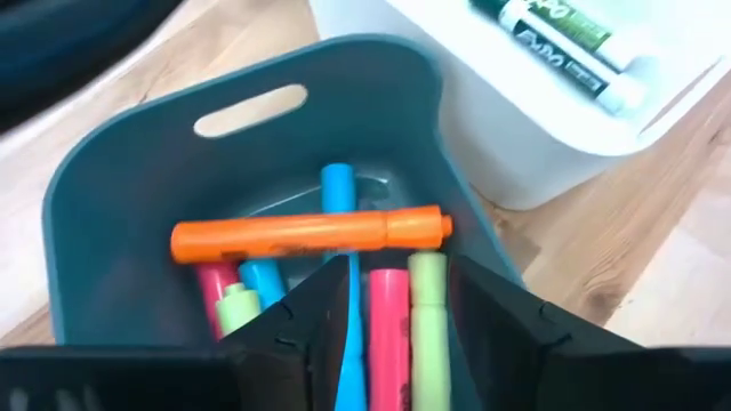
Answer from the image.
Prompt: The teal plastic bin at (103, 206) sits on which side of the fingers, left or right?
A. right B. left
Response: B. left

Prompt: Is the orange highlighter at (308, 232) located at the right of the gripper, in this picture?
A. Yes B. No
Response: B. No

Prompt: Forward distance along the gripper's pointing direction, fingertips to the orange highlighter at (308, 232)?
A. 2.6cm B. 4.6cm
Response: B. 4.6cm

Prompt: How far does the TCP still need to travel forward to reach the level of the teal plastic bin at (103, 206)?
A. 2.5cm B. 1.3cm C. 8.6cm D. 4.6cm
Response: A. 2.5cm

